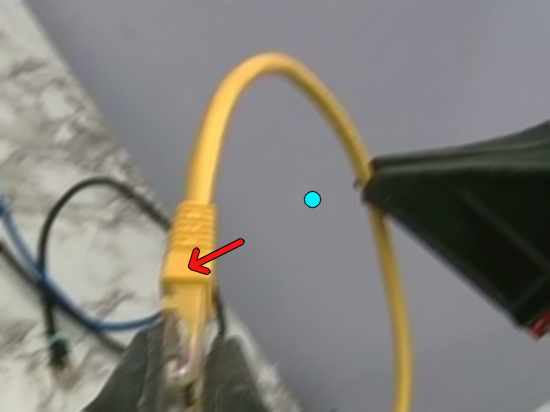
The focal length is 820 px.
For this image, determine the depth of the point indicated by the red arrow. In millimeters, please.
148 mm
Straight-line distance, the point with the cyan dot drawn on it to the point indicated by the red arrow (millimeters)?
742 mm
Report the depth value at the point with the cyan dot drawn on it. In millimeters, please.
888 mm
